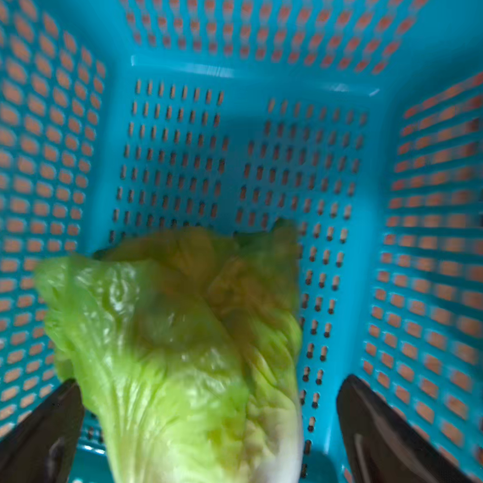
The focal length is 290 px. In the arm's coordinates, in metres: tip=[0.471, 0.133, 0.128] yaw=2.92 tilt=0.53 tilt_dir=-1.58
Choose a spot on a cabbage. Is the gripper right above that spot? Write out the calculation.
Cabbage: pixel (140, 311)
Where the gripper would land: (221, 361)
Offset right in the image ≈ -0.038 m
Offset up in the image ≈ 0.017 m
Image right, in the arm's axes = (cos(yaw), sin(yaw)) = (cos(2.92), sin(2.92)) = (-0.976, 0.220)
Image up, in the arm's axes = (-sin(yaw), cos(yaw)) = (-0.220, -0.976)
Move = offset right × image right + offset up × image up = -0.038 × (-0.976, 0.220) + 0.017 × (-0.220, -0.976) = (0.033, -0.025) m
Goal = tip + move = (0.471, 0.133) + (0.033, -0.025) = (0.504, 0.108) m
Length of the move = √(0.033² + (-0.025)²) = 0.041 m
Lined up (within 0.02 m)? 0.041 ≥ 0.02, so no
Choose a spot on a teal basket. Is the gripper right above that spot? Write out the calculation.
Teal basket: pixel (405, 115)
Where the gripper would land: (221, 361)
Offset right in the image ≈ 0.110 m
Offset up in the image ≈ 0.124 m
Image right, in the arm's axes = (cos(yaw), sin(yaw)) = (cos(2.92), sin(2.92)) = (-0.976, 0.220)
Image up, in the arm's axes = (-sin(yaw), cos(yaw)) = (-0.220, -0.976)
Move = offset right × image right + offset up × image up = 0.110 × (-0.976, 0.220) + 0.124 × (-0.220, -0.976) = (-0.135, -0.097) m
Goal = tip + move = (0.471, 0.133) + (-0.135, -0.097) = (0.336, 0.036) m
Length of the move = √((-0.135)² + (-0.097)²) = 0.166 m
Lined up (within 0.02 m)? 0.166 ≥ 0.02, so no
